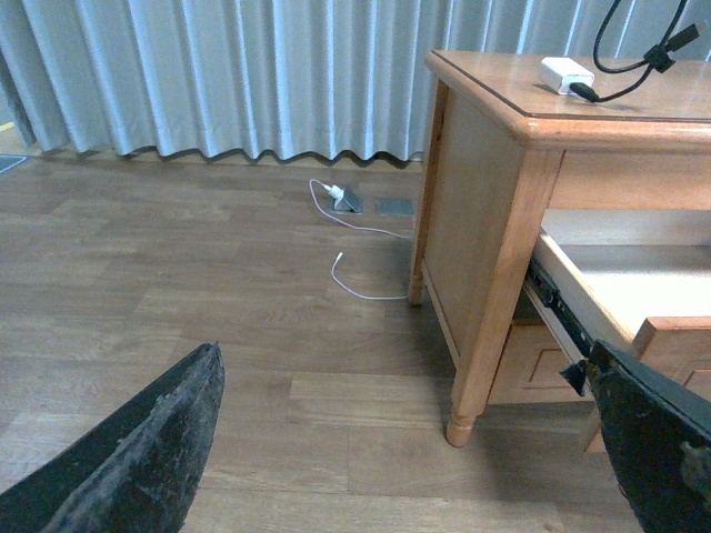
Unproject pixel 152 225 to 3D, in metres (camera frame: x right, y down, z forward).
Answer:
(-0.573, -0.133, 1.249)

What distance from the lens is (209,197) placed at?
142.2 centimetres

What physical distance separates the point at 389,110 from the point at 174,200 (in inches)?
31.65

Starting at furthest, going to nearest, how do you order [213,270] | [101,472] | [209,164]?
[209,164] > [213,270] > [101,472]

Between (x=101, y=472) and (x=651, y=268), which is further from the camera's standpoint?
(x=651, y=268)

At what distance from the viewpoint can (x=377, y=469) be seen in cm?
65.9

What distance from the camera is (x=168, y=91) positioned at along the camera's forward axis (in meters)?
1.530

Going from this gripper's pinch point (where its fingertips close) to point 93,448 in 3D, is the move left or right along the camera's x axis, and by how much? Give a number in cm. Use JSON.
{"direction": "left", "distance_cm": 4.8}

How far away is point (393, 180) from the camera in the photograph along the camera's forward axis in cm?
159.6

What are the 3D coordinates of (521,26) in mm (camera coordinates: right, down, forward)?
(518, -768, 1366)

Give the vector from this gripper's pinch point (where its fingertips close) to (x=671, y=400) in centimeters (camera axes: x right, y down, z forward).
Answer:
(4.7, 0.1, -2.4)

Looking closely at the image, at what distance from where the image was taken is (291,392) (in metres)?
0.779

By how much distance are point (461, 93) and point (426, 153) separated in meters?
0.259

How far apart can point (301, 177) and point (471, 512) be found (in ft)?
4.054

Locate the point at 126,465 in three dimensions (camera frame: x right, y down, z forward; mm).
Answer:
(-34, 29, 66)

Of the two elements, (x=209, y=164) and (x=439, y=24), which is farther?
(x=209, y=164)

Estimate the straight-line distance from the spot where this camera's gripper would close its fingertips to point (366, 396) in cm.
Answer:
70.2

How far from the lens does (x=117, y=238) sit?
1190 mm

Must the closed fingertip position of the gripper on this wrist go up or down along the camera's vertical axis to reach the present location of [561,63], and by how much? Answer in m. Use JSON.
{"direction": "up", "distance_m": 0.243}

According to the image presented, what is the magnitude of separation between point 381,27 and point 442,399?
1211mm

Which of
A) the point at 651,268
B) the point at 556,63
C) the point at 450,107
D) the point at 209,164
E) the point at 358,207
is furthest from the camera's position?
the point at 209,164

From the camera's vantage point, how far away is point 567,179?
423 mm

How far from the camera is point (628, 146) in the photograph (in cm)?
39.4

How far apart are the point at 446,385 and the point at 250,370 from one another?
359 millimetres

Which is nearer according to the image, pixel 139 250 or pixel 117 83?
pixel 139 250

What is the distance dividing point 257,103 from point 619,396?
1.648 meters

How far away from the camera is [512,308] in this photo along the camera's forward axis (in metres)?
0.515
